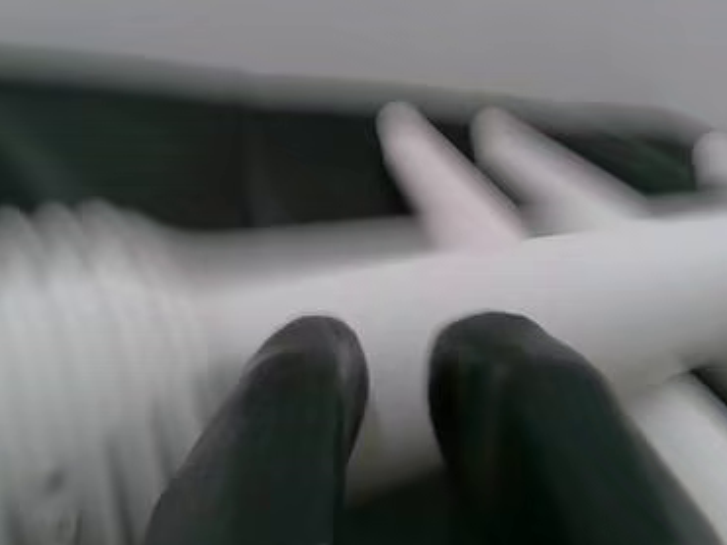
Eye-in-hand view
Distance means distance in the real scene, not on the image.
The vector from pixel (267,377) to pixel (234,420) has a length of 0.6 cm.
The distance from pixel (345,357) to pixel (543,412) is 2.1 cm.
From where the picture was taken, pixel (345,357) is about 8.1 cm away.
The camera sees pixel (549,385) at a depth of 7.2 cm.
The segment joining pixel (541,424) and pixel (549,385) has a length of 0.6 cm.
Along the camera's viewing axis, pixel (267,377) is 7.5 cm out.
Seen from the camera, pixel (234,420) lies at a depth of 7.0 cm.
